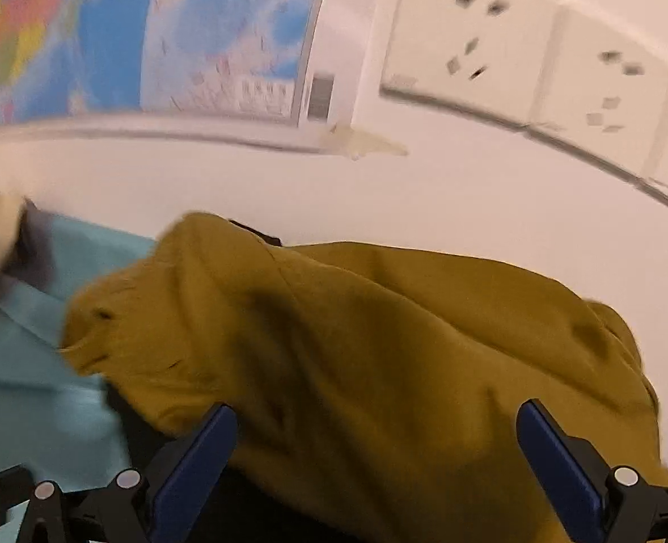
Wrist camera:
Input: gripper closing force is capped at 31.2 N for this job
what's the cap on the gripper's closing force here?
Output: the closing force is capped at 31.2 N.
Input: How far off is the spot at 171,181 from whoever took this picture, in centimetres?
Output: 22.1
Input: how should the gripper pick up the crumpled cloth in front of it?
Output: pinch a raised fold gently and lift slowly so it doesn't snag or drag whatever is under it.
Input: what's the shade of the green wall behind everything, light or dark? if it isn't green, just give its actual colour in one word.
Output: white
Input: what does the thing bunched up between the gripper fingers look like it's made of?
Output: soft woven fabric
